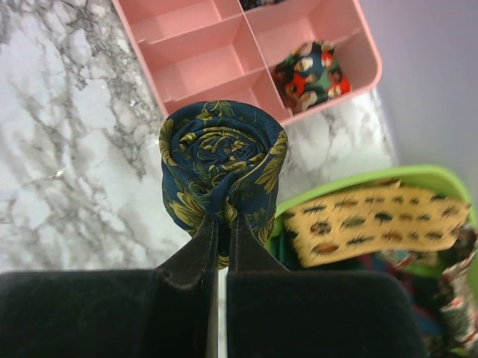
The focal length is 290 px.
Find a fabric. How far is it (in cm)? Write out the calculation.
Position in the image: (222, 148)
Edge pixels: (163, 173), (276, 193)
Span in pixels = sqrt((276 - 163)^2 + (193 - 173)^2) = 115 px
True span: about 5.8 cm
Depth = focal length * true span / span in pixels = 290 * 5.8 / 115 = 14.6 cm
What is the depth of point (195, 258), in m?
0.09
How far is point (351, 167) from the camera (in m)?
0.40
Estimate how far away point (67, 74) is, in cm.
32.7
